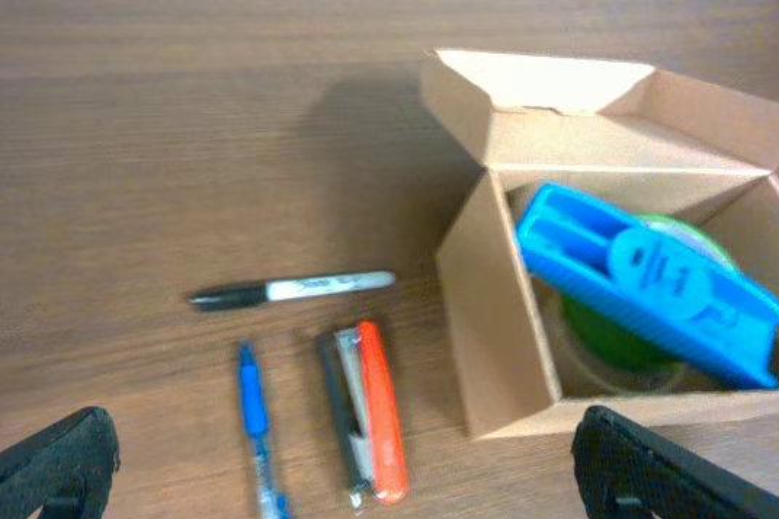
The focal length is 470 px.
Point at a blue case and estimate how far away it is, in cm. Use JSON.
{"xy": [679, 298], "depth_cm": 23.9}
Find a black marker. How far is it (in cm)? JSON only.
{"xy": [240, 295], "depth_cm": 30.6}
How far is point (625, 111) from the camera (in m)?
0.396
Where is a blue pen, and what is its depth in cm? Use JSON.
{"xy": [272, 500], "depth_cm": 25.8}
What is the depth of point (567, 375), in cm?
30.9
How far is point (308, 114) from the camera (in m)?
0.404
